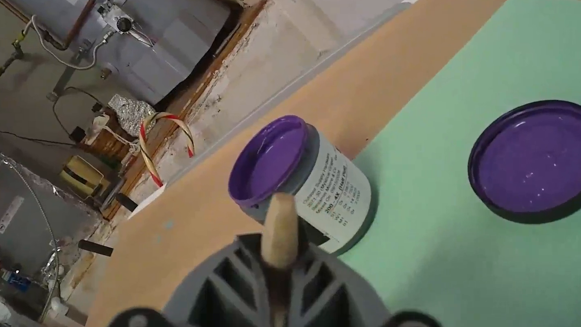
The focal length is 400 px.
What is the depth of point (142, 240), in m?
0.526
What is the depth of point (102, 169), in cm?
169.5
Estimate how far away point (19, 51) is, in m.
1.787
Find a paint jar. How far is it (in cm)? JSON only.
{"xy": [291, 159], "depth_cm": 24.7}
